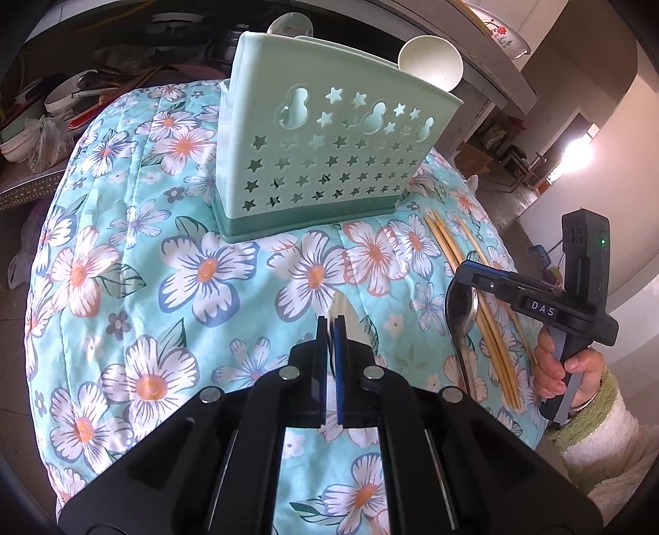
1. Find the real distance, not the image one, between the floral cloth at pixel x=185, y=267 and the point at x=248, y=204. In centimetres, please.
It comes to 6.1 cm.
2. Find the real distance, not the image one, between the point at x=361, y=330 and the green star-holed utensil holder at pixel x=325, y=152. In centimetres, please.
It comes to 12.6 cm.
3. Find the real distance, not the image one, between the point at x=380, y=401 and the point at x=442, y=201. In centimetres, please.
It comes to 31.0 cm.
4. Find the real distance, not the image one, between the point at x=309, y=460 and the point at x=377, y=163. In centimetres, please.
It comes to 21.7 cm.
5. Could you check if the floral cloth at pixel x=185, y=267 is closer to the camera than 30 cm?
Yep
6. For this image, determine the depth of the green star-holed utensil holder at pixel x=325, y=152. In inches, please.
Roughly 6.2 in from the viewpoint.
